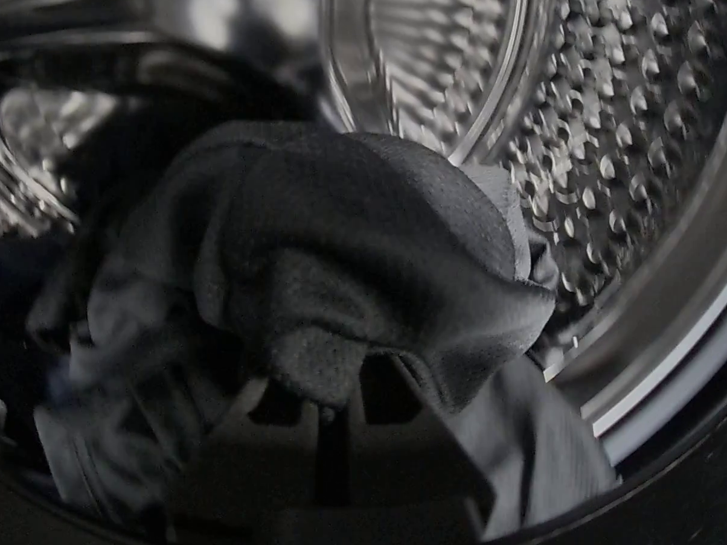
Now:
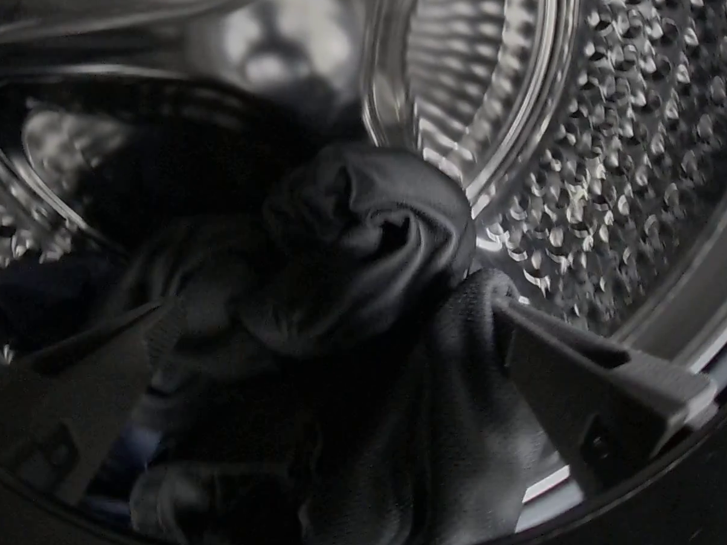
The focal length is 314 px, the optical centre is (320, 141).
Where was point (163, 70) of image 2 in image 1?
[130, 34]
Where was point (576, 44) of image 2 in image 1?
[551, 5]
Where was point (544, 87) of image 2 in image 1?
[521, 52]
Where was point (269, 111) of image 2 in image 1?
[235, 70]
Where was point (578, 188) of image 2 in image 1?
[561, 153]
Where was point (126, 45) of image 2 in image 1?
[93, 11]
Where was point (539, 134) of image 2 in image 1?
[519, 100]
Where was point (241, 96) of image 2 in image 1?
[207, 55]
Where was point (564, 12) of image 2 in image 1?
out of view
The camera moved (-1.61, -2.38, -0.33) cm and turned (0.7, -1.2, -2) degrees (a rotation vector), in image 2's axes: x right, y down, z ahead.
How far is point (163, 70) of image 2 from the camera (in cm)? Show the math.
Match in image 1: (130, 34)
Lens distortion: too large to triangulate
Estimated depth ≈ 16.4 cm
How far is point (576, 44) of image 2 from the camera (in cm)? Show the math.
Match in image 1: (551, 5)
Lens distortion: too large to triangulate
Estimated depth ≈ 22.0 cm
